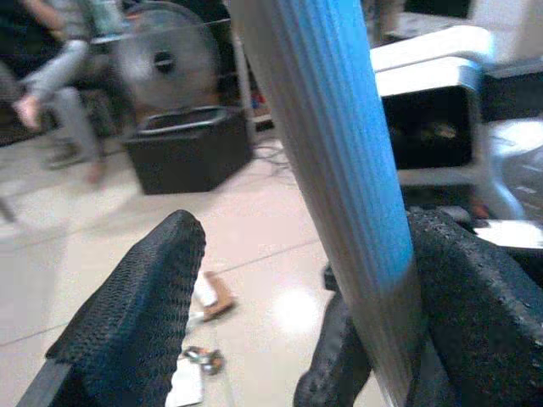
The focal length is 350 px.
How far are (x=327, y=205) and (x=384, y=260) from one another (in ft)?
0.065

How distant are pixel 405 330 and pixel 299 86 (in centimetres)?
6.3

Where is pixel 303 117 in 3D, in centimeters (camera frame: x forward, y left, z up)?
(6.4, -0.6, 1.6)

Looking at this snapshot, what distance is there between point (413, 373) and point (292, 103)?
7.1cm

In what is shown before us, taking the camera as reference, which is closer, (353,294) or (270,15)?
(270,15)

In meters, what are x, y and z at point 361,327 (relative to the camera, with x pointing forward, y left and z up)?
(0.088, -0.023, -0.032)

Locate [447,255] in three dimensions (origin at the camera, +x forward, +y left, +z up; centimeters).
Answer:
(7.2, -3.7, -1.1)

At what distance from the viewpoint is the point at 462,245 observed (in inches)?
2.75

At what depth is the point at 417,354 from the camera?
0.087 m

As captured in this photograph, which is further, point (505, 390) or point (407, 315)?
point (407, 315)

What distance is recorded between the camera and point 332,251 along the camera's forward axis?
0.077 meters

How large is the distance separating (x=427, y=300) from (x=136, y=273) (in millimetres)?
66

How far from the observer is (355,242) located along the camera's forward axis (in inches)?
2.79

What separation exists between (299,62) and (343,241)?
3.6 cm

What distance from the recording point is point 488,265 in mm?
65

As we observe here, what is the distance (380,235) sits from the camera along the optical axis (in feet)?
0.232

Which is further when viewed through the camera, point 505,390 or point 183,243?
point 183,243

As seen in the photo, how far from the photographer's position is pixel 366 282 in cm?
7.8

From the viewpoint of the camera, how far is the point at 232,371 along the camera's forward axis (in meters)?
0.925

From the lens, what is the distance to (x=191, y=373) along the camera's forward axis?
0.909 m

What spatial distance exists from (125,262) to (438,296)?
70 millimetres
